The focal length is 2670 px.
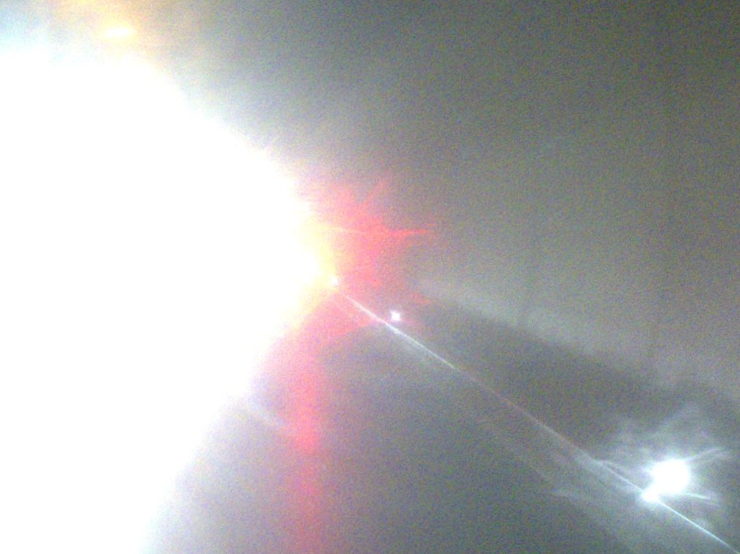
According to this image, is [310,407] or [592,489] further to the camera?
[310,407]

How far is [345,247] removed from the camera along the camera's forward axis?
29.4 meters

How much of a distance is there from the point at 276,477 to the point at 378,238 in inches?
112

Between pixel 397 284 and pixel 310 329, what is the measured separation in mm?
1073

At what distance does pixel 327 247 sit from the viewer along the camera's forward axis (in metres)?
29.4

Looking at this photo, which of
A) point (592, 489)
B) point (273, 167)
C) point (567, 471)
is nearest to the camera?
point (592, 489)

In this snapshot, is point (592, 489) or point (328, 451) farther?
point (328, 451)

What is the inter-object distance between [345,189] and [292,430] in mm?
2690

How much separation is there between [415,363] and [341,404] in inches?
36.3

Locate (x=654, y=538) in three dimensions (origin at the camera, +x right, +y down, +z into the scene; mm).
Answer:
(1408, 1292, 13292)

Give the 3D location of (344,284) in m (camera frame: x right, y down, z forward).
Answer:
(-0.28, 0.09, 29.10)

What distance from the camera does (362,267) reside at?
95.6 feet

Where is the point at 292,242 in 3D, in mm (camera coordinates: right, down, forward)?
(-844, -380, 29087)

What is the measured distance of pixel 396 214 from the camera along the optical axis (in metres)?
29.2

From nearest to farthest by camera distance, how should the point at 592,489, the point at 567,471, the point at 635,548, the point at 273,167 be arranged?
the point at 635,548 < the point at 592,489 < the point at 567,471 < the point at 273,167

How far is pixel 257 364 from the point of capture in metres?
29.1

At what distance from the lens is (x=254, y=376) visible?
29.2m

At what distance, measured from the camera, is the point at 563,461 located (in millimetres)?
17423

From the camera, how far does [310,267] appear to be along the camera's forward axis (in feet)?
95.8

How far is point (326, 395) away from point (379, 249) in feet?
5.55

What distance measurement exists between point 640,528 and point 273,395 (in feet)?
50.8

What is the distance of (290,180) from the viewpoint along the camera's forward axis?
1148 inches
